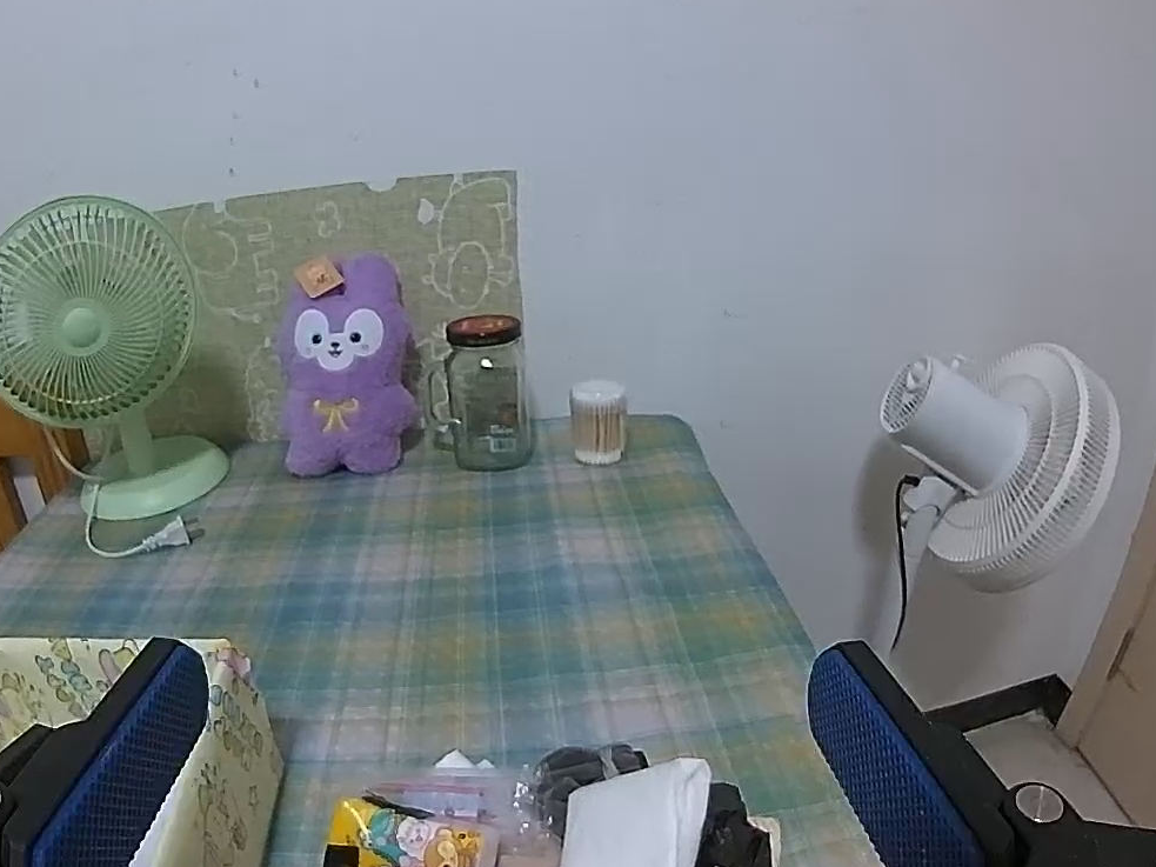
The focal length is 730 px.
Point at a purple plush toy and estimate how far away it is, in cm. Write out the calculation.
Location: (339, 344)
Opposite edges: (284, 369), (402, 361)
Apparent size = sqrt((402 - 284)**2 + (369 - 361)**2) = 118 px
Physical size ~ 12.2 cm
Depth = focal length * physical size / apparent size = 730 * 12.2 / 118 = 75.5 cm
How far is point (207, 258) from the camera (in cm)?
73.5
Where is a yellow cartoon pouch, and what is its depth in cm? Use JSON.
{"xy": [411, 864], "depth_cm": 27.9}
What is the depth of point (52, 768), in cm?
7.0
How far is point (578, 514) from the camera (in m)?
0.626
